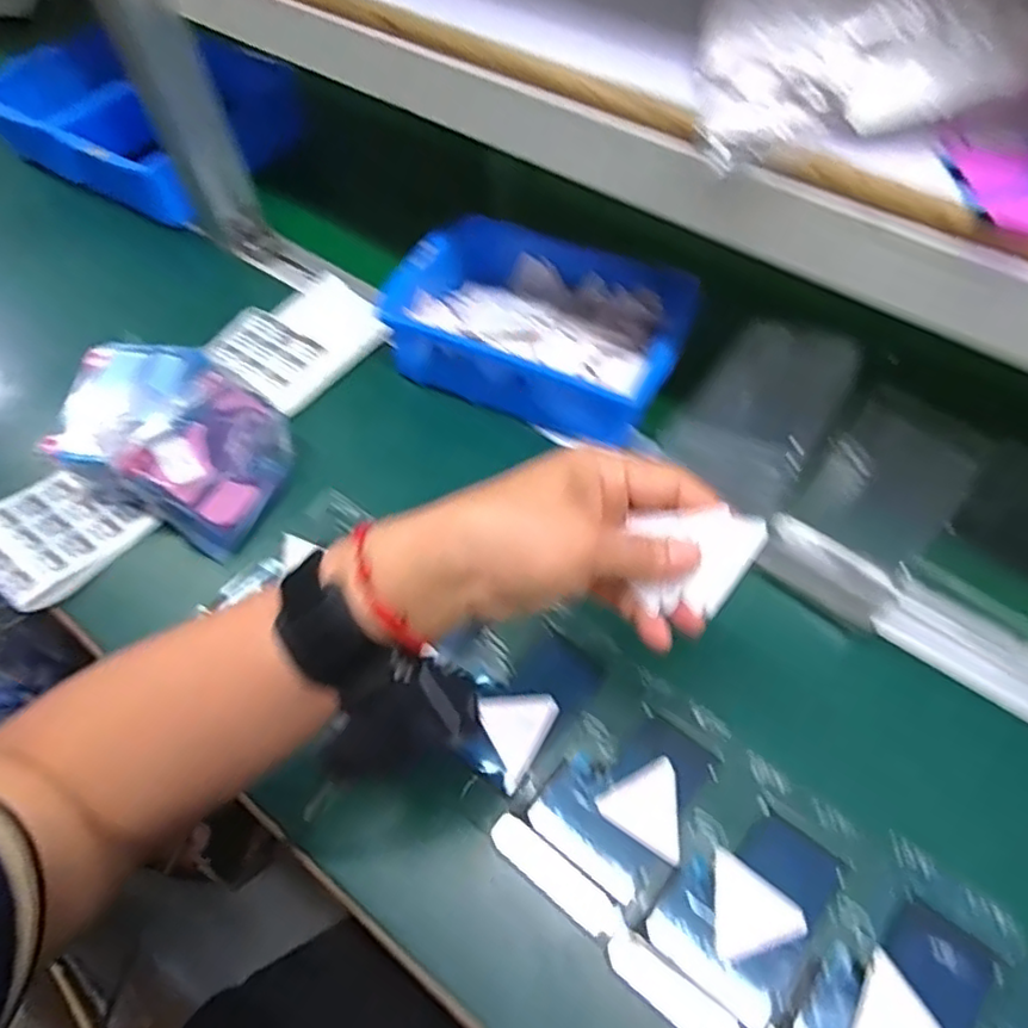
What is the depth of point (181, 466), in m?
0.465
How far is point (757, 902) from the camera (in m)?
0.351
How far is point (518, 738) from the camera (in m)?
0.398
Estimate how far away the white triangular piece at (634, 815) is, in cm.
38.1
